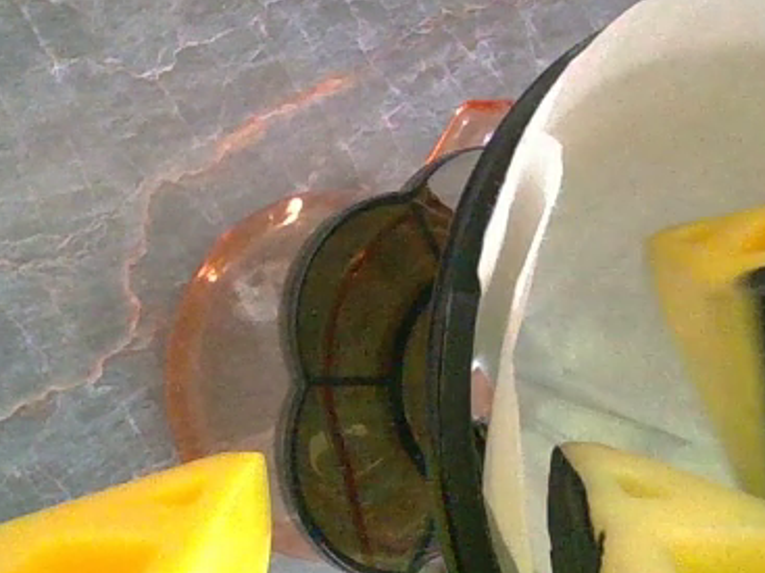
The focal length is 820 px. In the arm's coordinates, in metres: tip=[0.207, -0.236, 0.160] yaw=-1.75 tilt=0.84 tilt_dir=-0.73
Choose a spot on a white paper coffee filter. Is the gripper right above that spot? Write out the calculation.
White paper coffee filter: pixel (749, 88)
Spot straight below the gripper: (408, 488)
Offset right in the picture ~ 0.051 m
Offset up in the picture ~ 0.052 m
Picture right, in the arm's axes = (cos(yaw), sin(yaw)) = (cos(-1.75), sin(-1.75)) = (-0.178, -0.984)
Picture up, in the arm's axes = (-sin(yaw), cos(yaw)) = (0.984, -0.178)
Move = offset right * picture right + offset up * picture up = 0.051 * (-0.178, -0.984) + 0.052 * (0.984, -0.178) = (0.042, -0.059) m
Goal = tip + move = (0.207, -0.236) + (0.042, -0.059) = (0.249, -0.295) m
Length of the move = sqrt(0.042**2 + (-0.059)**2) = 0.072 m
Lined up (within 0.02 m)? 0.072 >= 0.02, so no
